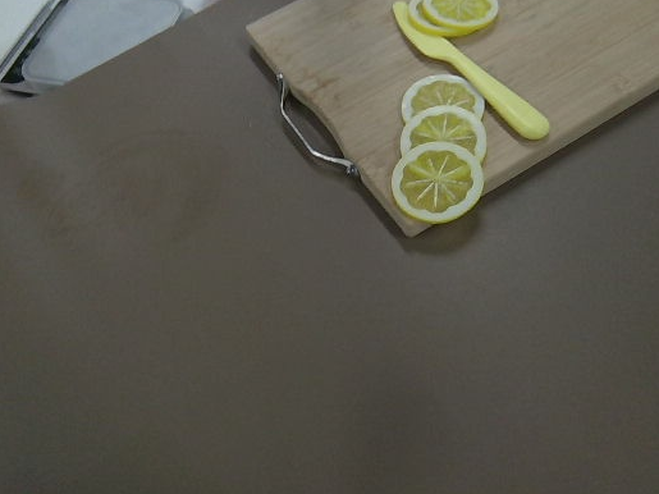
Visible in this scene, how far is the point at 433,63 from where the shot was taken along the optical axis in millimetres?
440

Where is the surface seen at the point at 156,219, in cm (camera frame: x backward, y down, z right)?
(-43.2, -2.0, -12.4)

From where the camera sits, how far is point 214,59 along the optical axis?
0.50m

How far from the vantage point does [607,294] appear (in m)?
0.36

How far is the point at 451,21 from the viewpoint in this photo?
1.452ft

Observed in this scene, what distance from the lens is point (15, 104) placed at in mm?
508

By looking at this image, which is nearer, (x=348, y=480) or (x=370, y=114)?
(x=348, y=480)

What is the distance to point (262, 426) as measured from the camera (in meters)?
0.35

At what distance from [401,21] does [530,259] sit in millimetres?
214

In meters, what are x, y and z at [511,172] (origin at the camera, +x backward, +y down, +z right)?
(-0.394, -0.050, 0.121)

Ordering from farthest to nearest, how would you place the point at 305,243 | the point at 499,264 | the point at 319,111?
the point at 319,111, the point at 305,243, the point at 499,264

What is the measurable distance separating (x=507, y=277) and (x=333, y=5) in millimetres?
268

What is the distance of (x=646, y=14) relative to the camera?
43.4cm

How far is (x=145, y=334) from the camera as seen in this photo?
1.280 ft

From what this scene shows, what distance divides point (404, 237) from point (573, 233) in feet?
0.35

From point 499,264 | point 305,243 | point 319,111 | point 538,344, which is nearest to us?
point 538,344

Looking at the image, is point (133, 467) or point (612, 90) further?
point (612, 90)

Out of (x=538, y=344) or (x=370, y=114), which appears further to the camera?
(x=370, y=114)

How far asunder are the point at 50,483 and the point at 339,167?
270 mm

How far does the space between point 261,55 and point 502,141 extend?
20.8 centimetres

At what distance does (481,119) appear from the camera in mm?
408

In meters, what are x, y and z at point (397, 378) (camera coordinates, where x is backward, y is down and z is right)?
(-0.351, 0.078, 0.040)

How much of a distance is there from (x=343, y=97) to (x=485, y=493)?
0.28m
